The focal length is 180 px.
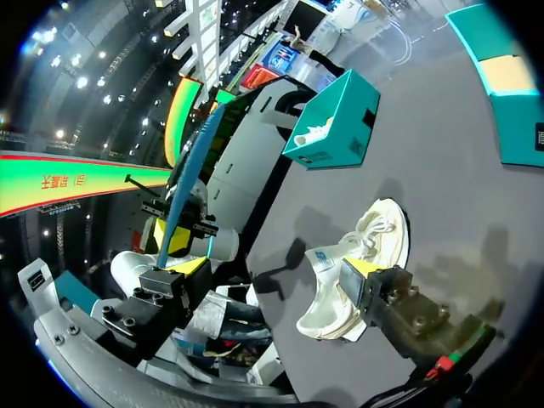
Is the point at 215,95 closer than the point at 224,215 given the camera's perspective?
No

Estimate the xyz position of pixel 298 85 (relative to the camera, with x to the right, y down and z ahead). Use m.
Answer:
(0.433, -1.917, 2.669)

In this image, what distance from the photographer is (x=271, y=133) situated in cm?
263.0

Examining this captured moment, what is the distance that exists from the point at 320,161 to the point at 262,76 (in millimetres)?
7026

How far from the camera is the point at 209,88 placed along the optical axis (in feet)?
19.269

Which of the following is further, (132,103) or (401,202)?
(132,103)

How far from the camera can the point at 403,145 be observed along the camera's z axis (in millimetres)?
340

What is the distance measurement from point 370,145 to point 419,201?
26.0 centimetres

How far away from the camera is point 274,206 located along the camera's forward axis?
1.028 meters

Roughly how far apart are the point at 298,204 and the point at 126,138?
21.209 ft

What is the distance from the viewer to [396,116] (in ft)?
1.264

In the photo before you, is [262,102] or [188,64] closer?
[262,102]

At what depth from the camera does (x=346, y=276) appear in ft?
0.317

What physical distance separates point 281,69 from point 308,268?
7.598 metres

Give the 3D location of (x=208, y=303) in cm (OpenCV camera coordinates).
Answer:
(-44.6, 73.0, 102.1)

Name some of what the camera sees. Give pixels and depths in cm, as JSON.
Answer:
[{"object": "shoe", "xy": [390, 243], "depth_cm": 24.5}]

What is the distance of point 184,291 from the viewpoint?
0.071 m

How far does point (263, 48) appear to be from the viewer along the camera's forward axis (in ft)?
19.150
